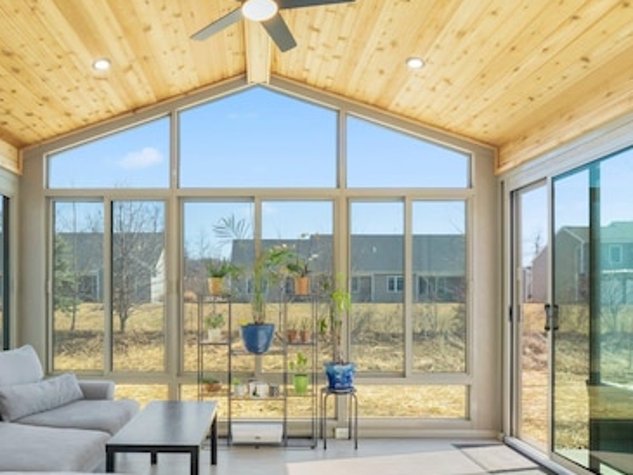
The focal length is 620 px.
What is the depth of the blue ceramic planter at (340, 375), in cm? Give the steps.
Edge pixels: (324, 372), (356, 372)
Real size ~ 28.4 cm
Apparent size = 356 - 324 = 32 px
Depth = focal length * real size / apparent size = 620 * 28.4 / 32 = 550.2 cm
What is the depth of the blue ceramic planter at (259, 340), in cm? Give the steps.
Edge pixels: (241, 334), (275, 334)
Real size ~ 31.2 cm
Apparent size = 275 - 241 = 34 px
Depth = focal length * real size / apparent size = 620 * 31.2 / 34 = 568.9 cm
